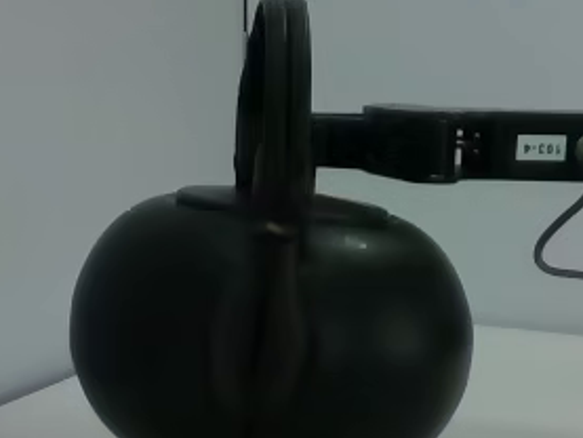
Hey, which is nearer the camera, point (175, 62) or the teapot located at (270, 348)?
the teapot located at (270, 348)
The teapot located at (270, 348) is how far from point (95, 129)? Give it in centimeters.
Approximately 45.8 cm.
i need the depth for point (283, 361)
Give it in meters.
Point (283, 361) sits about 0.341 m away.
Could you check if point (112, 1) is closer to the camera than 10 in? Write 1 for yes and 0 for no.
0
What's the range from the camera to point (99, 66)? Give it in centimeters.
Maybe 77.5 cm.
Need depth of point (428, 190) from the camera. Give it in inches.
Estimated at 35.5 in.
